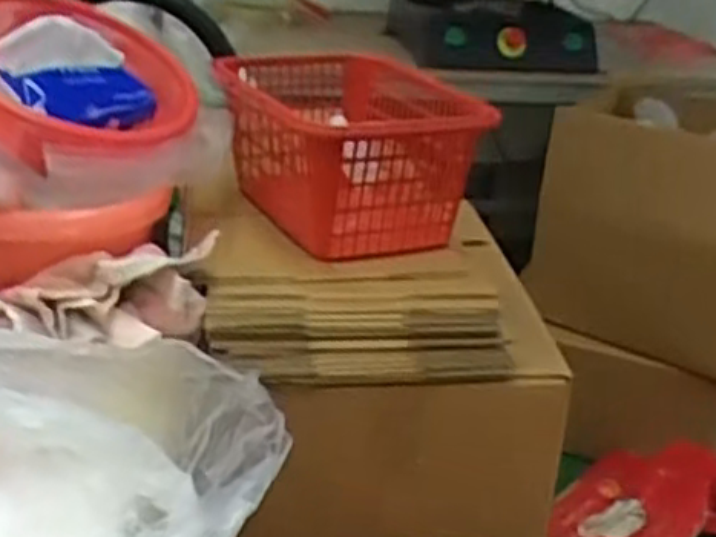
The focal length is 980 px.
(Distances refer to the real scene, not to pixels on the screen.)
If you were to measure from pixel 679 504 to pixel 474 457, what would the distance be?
2.561 ft

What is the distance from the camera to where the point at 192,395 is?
0.579 meters

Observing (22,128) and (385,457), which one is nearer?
(22,128)

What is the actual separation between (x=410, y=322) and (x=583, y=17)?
1.134m

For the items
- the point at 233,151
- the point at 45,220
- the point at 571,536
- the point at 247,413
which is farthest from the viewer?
the point at 571,536

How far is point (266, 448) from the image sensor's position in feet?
1.834

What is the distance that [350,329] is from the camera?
2.643 feet

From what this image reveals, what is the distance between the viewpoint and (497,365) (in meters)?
0.828

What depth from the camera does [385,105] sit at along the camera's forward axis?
41.20 inches

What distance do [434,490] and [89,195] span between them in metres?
0.399

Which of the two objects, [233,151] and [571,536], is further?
[571,536]

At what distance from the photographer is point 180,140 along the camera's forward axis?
0.852 m

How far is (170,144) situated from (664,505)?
105.0 cm

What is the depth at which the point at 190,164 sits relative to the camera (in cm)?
87.8

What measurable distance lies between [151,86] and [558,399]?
0.470m

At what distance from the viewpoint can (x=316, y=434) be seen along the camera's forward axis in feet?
2.769

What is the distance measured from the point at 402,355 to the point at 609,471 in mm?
965

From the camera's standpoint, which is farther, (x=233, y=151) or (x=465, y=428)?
(x=233, y=151)

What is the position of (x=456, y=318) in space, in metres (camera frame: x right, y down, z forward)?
(0.082, 0.041, 0.819)

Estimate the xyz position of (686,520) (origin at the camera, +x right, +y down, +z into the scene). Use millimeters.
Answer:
(496, 381, 1498)

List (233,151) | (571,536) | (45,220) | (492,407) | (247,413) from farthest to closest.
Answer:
(571,536) → (233,151) → (492,407) → (45,220) → (247,413)

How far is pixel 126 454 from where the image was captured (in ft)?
1.832

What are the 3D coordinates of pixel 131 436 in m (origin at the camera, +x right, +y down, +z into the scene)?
(-0.132, 0.097, 0.565)
